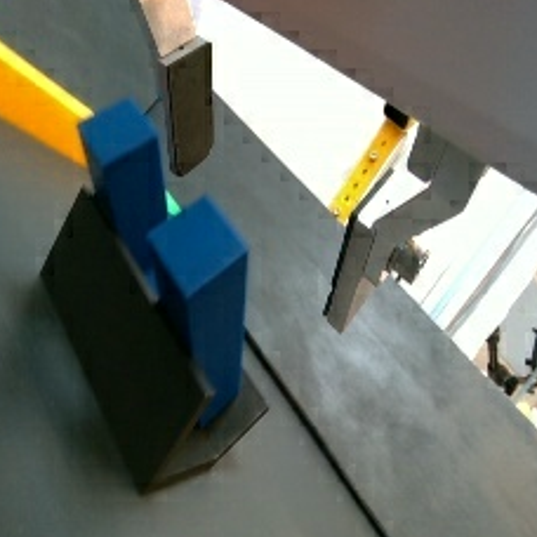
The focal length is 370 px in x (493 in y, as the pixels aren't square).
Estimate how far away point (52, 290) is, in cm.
20.7
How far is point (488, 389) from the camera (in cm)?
39.8
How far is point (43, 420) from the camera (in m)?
0.15
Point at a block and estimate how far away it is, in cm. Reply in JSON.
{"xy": [199, 260], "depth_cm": 14.4}
